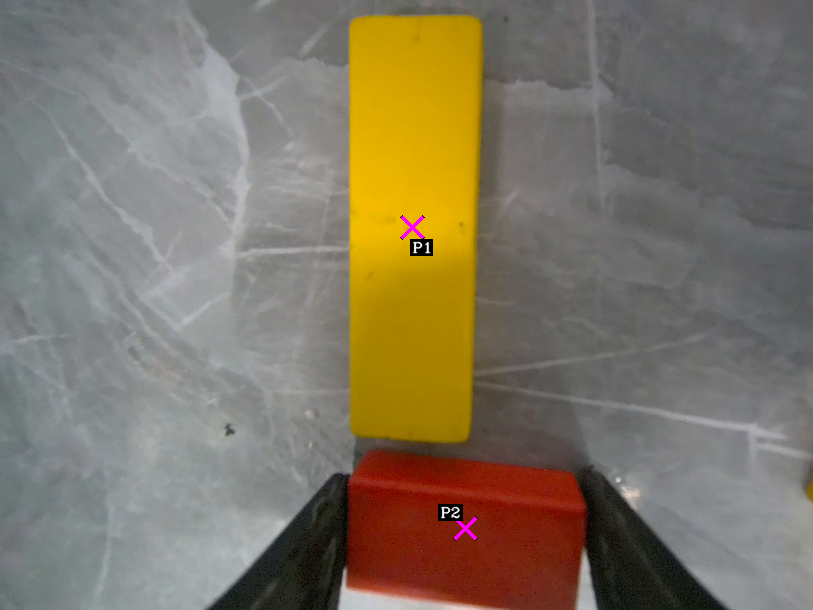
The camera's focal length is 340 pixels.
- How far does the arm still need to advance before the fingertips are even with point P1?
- ~0.5 inches
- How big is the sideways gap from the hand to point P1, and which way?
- left: 0.4 inches
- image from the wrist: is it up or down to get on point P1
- up
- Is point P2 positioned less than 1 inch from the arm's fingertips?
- yep
